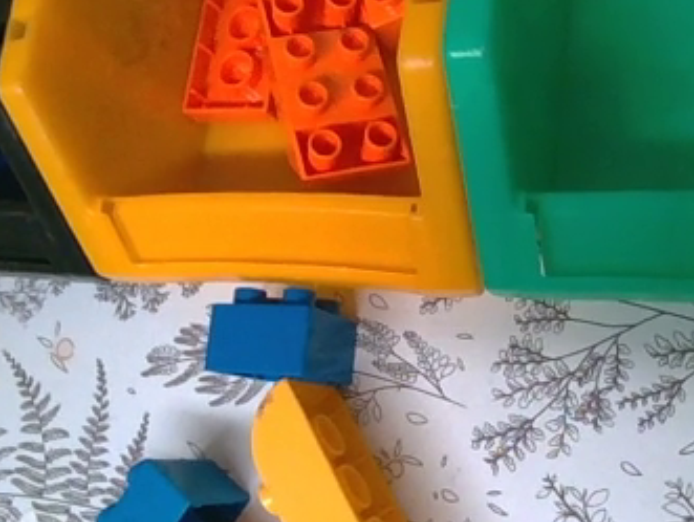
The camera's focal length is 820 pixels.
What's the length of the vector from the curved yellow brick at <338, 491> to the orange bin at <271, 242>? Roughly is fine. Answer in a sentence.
The direct distance between the curved yellow brick at <338, 491> and the orange bin at <271, 242> works out to 7 cm.
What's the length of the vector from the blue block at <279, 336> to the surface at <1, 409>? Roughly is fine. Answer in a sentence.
The direct distance between the blue block at <279, 336> and the surface at <1, 409> works out to 13 cm.
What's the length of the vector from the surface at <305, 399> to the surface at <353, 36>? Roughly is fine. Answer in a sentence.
The direct distance between the surface at <305, 399> and the surface at <353, 36> works out to 11 cm.
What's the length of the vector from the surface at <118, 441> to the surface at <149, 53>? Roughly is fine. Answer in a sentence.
The direct distance between the surface at <118, 441> and the surface at <149, 53> works out to 13 cm.
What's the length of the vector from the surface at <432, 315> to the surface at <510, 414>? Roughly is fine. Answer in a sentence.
The direct distance between the surface at <432, 315> and the surface at <510, 414> works out to 4 cm.
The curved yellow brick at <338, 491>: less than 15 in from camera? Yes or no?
yes
